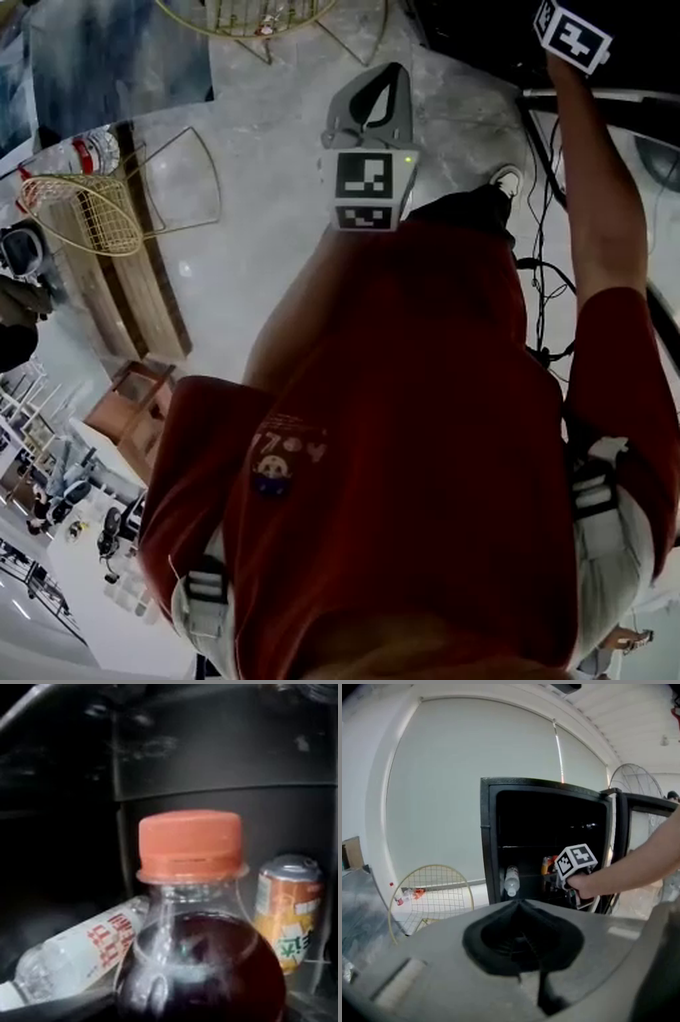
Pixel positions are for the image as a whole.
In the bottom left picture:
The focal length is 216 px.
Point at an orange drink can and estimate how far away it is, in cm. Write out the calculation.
Pixel: (288, 906)
Opposite edges: (253, 908), (317, 918)
Apparent size = sqrt((317 - 253)^2 + (918 - 908)^2) = 65 px
Real size: about 6.5 cm
Distance from the camera = focal length * real size / apparent size = 216 * 6.5 / 65 = 21.6 cm
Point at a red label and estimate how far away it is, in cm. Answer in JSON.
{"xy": [73, 956], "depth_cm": 18.6}
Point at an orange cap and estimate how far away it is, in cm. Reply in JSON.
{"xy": [191, 847], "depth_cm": 5.6}
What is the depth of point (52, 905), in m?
0.218
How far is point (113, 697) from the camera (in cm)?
21.9
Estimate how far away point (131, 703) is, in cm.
23.5
